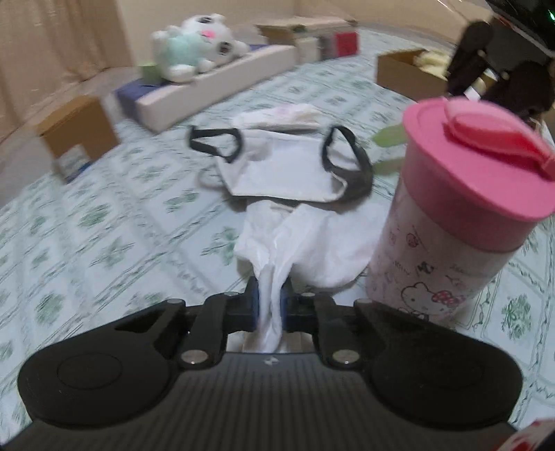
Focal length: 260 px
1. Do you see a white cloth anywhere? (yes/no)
Yes.
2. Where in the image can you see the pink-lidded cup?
x=461, y=215
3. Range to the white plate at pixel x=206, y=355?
White plate not found.
